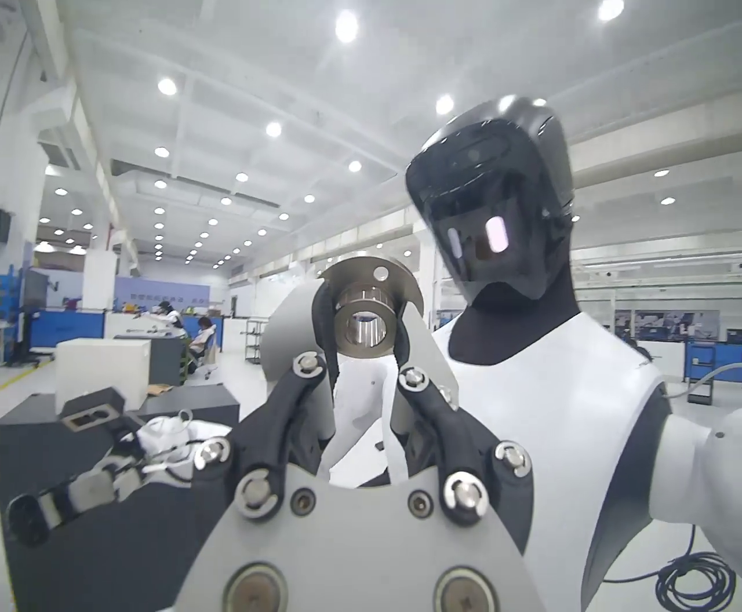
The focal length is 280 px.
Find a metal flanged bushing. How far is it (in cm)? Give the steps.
Position in the image: (369, 290)
Opposite edges: (365, 256), (386, 354)
Size in pixels = sqrt((386 - 365)**2 + (354 - 256)**2) = 100 px
True size ~ 5.0 cm
Distance from the camera = focal length * true size / size in pixels = 280 * 5.0 / 100 = 14.0 cm
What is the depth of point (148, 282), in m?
7.048
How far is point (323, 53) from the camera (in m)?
3.930
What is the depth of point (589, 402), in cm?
23.5
